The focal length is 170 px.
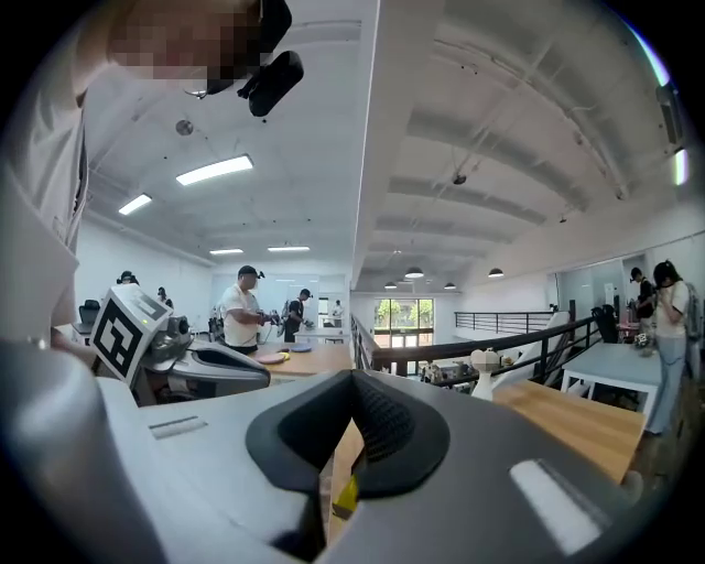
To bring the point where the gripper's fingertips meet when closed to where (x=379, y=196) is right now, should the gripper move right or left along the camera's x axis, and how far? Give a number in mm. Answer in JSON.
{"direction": "right", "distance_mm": 237}

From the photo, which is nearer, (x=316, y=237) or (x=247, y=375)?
(x=247, y=375)

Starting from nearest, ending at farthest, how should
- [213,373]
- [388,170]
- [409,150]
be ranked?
1. [213,373]
2. [388,170]
3. [409,150]

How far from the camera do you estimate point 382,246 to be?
568.1 cm

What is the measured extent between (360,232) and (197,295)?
607.1 cm

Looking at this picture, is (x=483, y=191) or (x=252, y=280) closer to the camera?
(x=252, y=280)

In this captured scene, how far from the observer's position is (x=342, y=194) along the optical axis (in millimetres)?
3445

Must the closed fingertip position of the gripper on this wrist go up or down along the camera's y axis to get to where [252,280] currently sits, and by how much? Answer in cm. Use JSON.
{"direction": "up", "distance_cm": 10.2}

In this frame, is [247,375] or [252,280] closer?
[247,375]

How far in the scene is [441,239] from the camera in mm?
5206

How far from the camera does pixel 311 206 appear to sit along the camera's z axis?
386.1 cm

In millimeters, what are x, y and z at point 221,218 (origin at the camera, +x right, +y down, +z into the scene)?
(-3807, -1942, 3939)

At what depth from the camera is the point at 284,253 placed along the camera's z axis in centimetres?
543.9

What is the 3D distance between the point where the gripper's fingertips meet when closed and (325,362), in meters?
1.409

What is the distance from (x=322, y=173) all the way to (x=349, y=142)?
0.865 meters

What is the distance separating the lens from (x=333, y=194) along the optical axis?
344.6cm

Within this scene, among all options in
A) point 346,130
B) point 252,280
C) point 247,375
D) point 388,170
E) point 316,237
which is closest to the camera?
point 247,375

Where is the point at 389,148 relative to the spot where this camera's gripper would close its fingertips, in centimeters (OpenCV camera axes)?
(22.7, -86.7, 70.5)

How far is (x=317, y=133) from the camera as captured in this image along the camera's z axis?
1.939 metres

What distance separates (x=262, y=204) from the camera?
3.603m

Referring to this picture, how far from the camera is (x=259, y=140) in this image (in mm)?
1897

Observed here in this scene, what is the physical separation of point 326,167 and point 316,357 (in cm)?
307.6

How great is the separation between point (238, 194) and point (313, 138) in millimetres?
2293

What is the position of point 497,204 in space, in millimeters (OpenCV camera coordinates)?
(3694, -2059, 3191)

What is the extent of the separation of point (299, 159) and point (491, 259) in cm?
710.6

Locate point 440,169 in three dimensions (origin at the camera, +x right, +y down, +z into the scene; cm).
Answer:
(164.0, -217.1, 252.8)

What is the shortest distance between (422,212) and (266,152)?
378.9 cm
